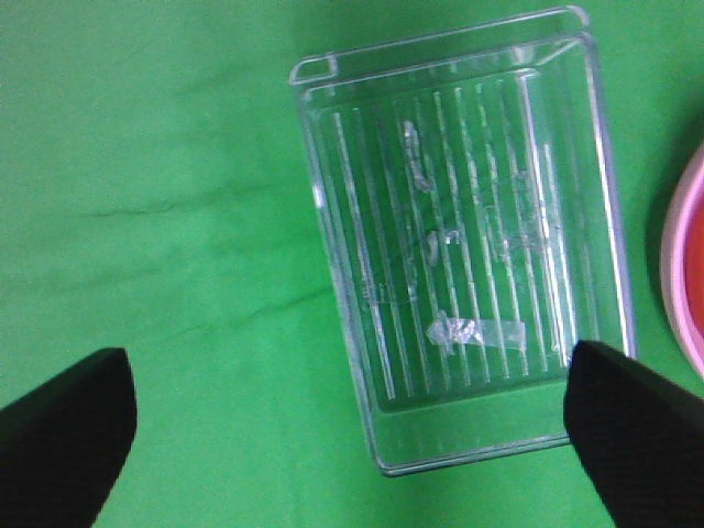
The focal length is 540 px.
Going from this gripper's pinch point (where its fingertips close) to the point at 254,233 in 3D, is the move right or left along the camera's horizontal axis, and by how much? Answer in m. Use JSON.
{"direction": "left", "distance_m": 0.051}

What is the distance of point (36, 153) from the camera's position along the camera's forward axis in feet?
0.924

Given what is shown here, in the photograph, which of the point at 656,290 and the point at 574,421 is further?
the point at 656,290

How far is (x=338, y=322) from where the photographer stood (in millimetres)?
302

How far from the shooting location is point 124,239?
0.952 feet

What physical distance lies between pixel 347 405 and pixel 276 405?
0.040 meters

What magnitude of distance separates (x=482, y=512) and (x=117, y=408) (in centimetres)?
27.8

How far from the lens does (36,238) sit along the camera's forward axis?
0.288 metres

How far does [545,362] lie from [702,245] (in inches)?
4.00

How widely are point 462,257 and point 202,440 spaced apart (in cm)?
17.8

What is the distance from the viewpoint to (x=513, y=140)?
0.291 meters

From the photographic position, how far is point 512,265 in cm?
30.1

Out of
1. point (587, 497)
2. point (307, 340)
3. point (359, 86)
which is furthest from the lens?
point (587, 497)

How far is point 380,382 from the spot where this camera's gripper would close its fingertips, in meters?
0.194

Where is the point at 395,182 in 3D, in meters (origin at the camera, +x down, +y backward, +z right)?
(-0.031, -0.292, 0.025)

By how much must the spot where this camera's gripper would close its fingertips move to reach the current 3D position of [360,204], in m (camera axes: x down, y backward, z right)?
(-0.051, -0.172, 0.006)

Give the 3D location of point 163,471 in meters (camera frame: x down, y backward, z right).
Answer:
(0.131, -0.310, -0.105)

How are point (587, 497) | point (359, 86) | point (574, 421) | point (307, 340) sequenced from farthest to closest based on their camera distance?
point (587, 497) > point (307, 340) > point (359, 86) > point (574, 421)

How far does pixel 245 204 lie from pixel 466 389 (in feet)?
0.533

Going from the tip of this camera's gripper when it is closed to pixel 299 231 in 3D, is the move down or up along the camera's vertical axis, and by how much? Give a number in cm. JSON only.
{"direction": "up", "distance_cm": 3.6}

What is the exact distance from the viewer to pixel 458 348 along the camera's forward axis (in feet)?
1.004

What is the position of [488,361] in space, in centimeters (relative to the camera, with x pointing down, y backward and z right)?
(6.9, -30.8, 7.9)

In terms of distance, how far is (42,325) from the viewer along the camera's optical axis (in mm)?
295

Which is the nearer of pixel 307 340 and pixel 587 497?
pixel 307 340

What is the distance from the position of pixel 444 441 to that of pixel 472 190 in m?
0.146

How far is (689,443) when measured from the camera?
8.3cm
